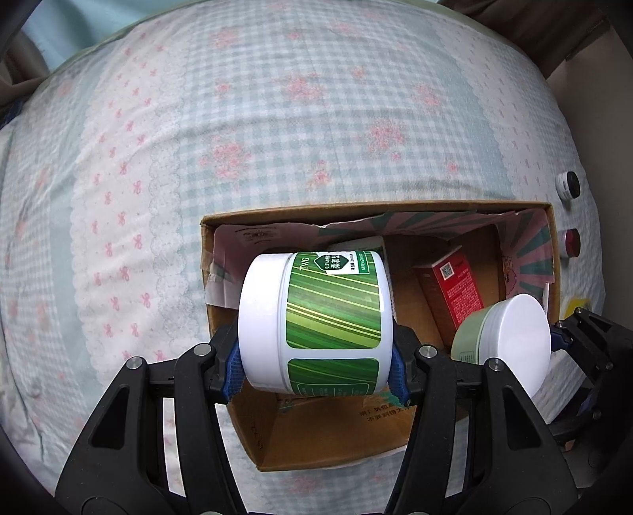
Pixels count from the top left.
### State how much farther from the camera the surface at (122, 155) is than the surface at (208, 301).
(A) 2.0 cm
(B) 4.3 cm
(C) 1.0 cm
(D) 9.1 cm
(D)

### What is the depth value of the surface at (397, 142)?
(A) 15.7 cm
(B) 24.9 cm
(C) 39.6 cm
(B)

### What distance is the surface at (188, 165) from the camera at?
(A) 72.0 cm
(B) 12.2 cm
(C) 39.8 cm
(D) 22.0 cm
(D)

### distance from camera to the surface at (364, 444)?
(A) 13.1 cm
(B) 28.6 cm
(A)

